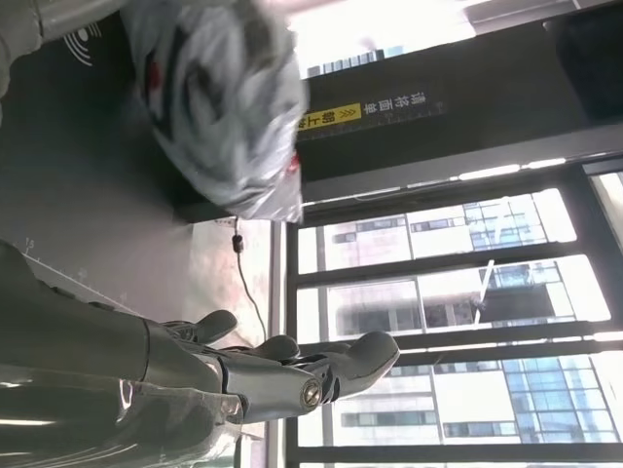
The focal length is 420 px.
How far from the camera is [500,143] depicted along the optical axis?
0.366 meters

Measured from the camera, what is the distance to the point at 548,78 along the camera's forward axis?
14.80 inches

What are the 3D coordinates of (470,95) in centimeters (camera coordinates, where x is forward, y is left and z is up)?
(39.3, -14.4, 12.6)

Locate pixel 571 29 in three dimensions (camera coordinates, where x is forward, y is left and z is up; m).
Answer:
(0.389, -0.230, 0.181)

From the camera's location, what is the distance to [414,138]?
0.392 meters

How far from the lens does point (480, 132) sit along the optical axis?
376 millimetres

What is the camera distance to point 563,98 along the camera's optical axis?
36.5 centimetres

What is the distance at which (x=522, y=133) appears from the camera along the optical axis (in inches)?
14.32

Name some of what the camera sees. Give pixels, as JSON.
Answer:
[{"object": "package", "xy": [222, 97]}]

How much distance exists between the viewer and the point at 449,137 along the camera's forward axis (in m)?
0.382

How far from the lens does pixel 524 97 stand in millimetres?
376
